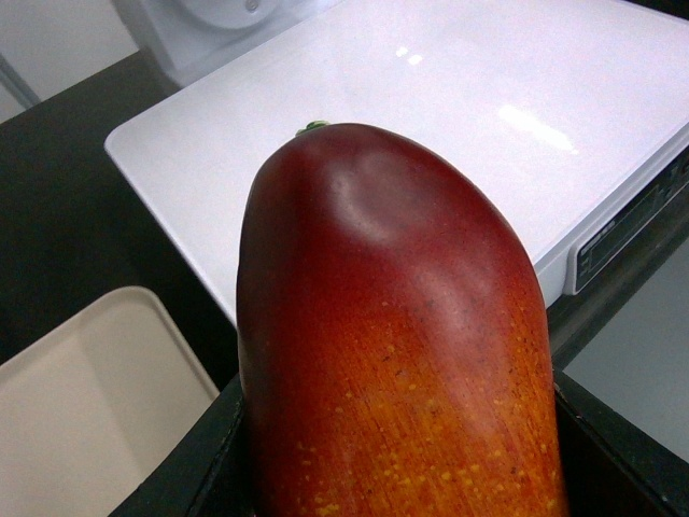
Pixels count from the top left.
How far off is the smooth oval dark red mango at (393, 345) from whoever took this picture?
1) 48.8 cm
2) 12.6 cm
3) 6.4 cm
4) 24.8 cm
3

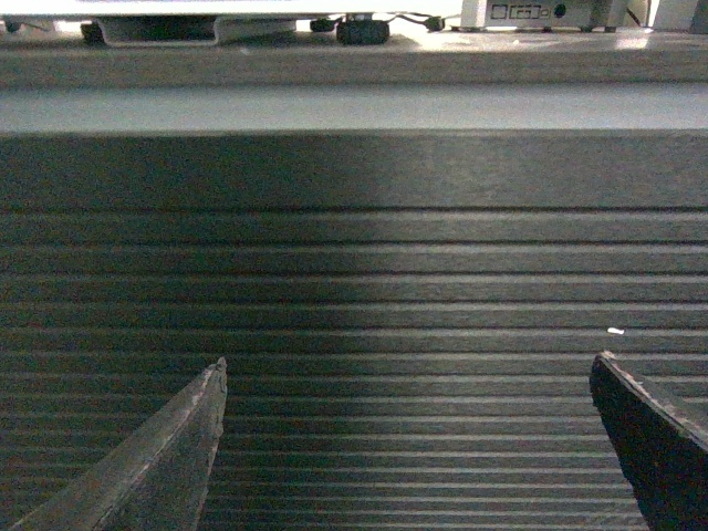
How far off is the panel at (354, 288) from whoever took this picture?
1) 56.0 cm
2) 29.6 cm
2

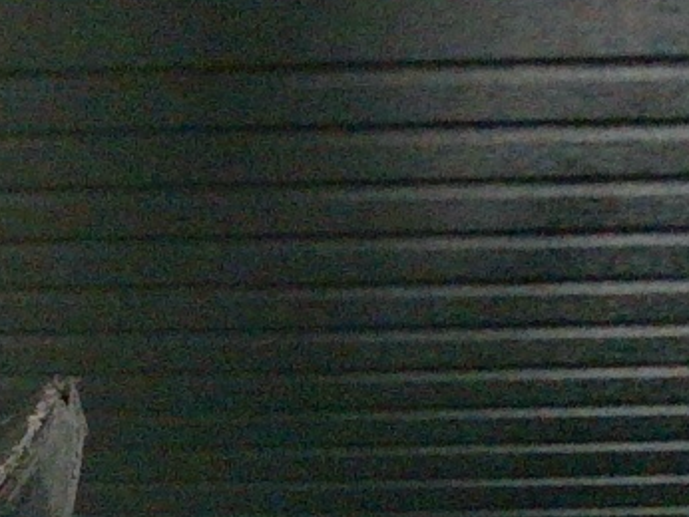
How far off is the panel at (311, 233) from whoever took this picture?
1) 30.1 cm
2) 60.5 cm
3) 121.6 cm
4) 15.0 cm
1

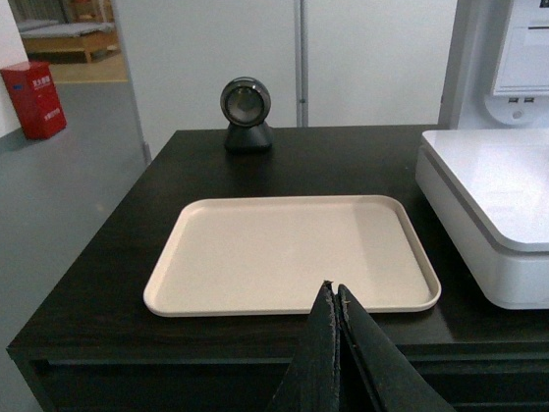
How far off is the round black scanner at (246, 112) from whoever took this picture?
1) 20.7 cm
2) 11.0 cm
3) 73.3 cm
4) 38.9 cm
3

